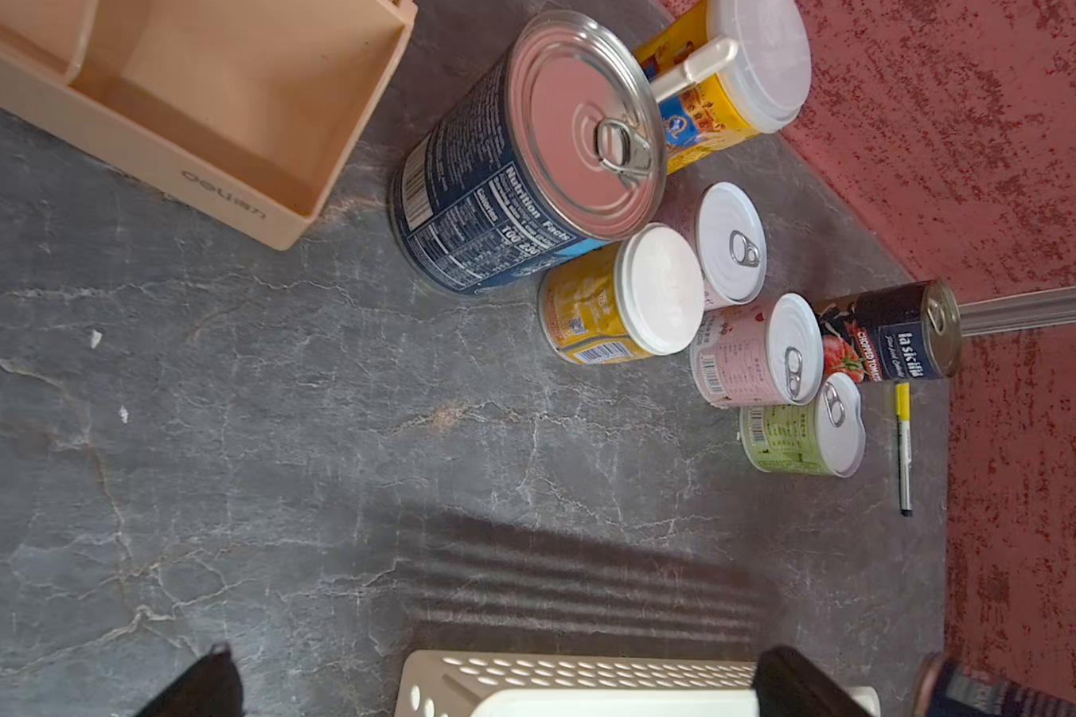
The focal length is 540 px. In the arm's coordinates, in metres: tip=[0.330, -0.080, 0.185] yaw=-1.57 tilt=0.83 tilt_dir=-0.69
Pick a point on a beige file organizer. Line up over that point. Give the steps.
Beige file organizer: pixel (171, 29)
Where the gripper would land: (274, 541)
Offset right in the picture ≈ -0.053 m
Offset up in the picture ≈ 0.199 m
Picture right, in the arm's axes = (cos(yaw), sin(yaw)) = (cos(-1.57), sin(-1.57)) = (0.001, -1.000)
Picture up, in the arm's axes = (-sin(yaw), cos(yaw)) = (1.000, 0.001)
Move = offset right · picture right + offset up · picture up = -0.053 · (0.001, -1.000) + 0.199 · (1.000, 0.001) = (0.199, 0.053) m
Target = tip + move = (0.330, -0.080) + (0.199, 0.053) = (0.529, -0.027) m
Distance to move = √(0.199² + 0.053²) = 0.206 m
Lined up before moving (within 0.02 m)? 0.206 ≥ 0.02, so no
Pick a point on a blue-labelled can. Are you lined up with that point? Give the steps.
Blue-labelled can: pixel (532, 179)
Where the gripper would land: (274, 541)
Offset right in the picture ≈ 0.058 m
Offset up in the picture ≈ 0.128 m
Picture right, in the arm's axes = (cos(yaw), sin(yaw)) = (cos(-1.57), sin(-1.57)) = (0.001, -1.000)
Picture up, in the arm's axes = (-sin(yaw), cos(yaw)) = (1.000, 0.001)
Move = offset right · picture right + offset up · picture up = 0.058 · (0.001, -1.000) + 0.128 · (1.000, 0.001) = (0.128, -0.058) m
Target = tip + move = (0.330, -0.080) + (0.128, -0.058) = (0.458, -0.138) m
Distance to move = √(0.128² + (-0.058)²) = 0.141 m
Lined up (within 0.02 m)? 0.141 ≥ 0.02, so no
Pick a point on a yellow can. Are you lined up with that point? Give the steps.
Yellow can: pixel (622, 301)
Where the gripper would land: (274, 541)
Offset right in the picture ≈ 0.149 m
Offset up in the picture ≈ 0.108 m
Picture right, in the arm's axes = (cos(yaw), sin(yaw)) = (cos(-1.57), sin(-1.57)) = (0.001, -1.000)
Picture up, in the arm's axes = (-sin(yaw), cos(yaw)) = (1.000, 0.001)
Move = offset right · picture right + offset up · picture up = 0.149 · (0.001, -1.000) + 0.108 · (1.000, 0.001) = (0.108, -0.149) m
Target = tip + move = (0.330, -0.080) + (0.108, -0.149) = (0.438, -0.229) m
Distance to move = √(0.108² + (-0.149)²) = 0.184 m
Lined up (within 0.02 m)? 0.184 ≥ 0.02, so no
